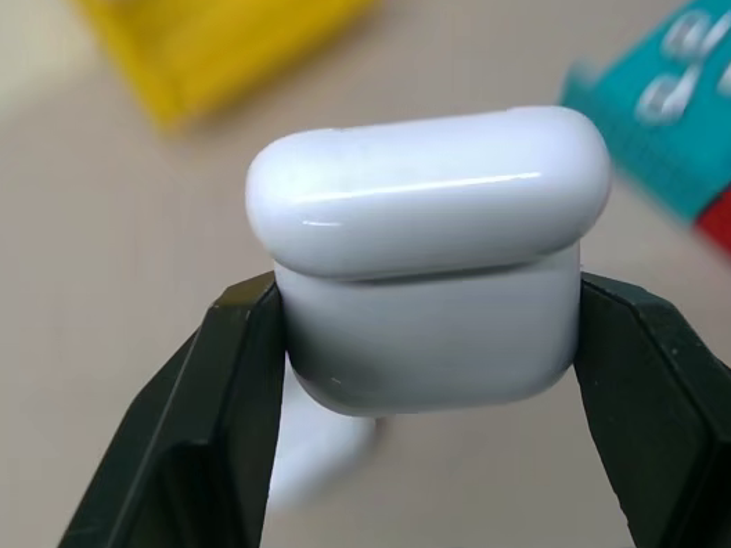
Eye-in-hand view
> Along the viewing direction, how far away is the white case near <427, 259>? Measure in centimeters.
~7.7 centimeters
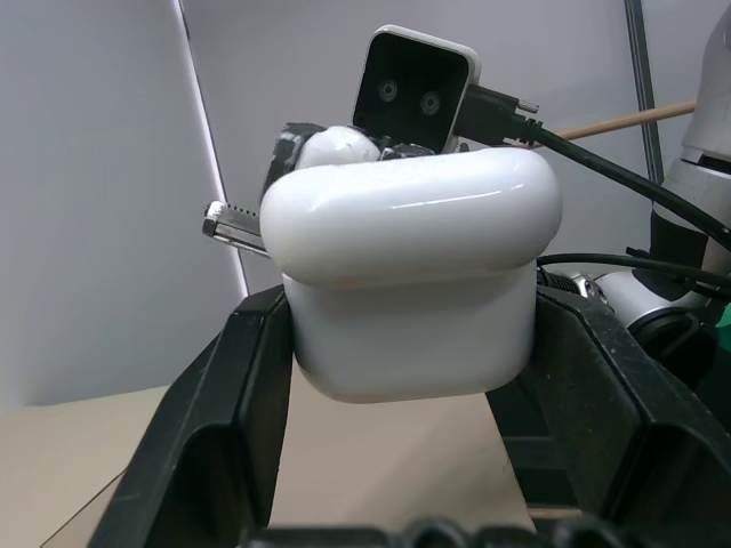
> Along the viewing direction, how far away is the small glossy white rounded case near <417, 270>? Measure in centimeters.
~7.5 centimeters
